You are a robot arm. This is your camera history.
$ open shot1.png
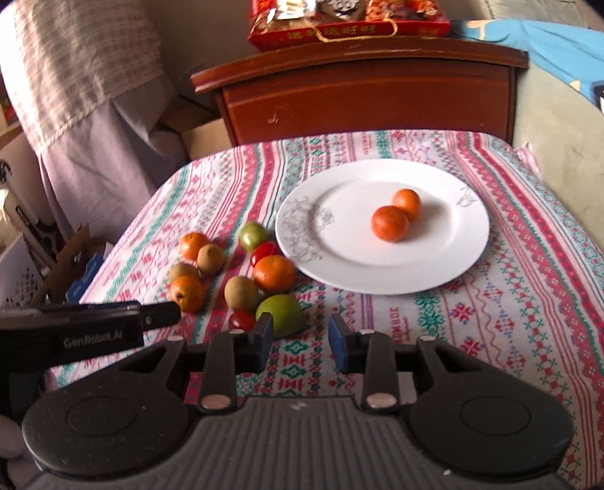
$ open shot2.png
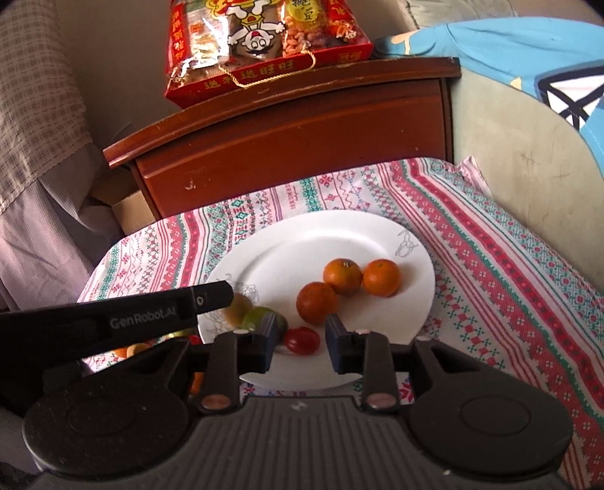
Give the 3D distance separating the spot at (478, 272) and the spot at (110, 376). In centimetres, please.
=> approx 25.9 cm
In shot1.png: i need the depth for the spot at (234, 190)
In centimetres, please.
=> I'd estimate 37.7 cm.
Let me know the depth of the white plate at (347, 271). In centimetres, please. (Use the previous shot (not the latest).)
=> Looks like 21.4 cm.
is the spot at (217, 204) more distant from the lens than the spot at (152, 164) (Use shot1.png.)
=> No.
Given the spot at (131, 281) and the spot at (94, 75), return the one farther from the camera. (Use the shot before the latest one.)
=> The spot at (94, 75), by depth.
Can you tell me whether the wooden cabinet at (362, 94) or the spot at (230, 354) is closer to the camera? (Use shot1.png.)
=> the spot at (230, 354)
